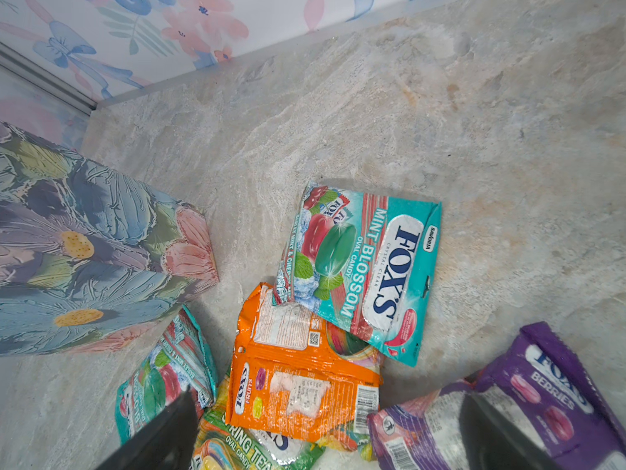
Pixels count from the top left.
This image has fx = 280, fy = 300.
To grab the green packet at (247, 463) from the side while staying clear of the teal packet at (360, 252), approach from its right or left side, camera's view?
left
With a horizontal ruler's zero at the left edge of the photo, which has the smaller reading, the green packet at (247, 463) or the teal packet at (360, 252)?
the green packet
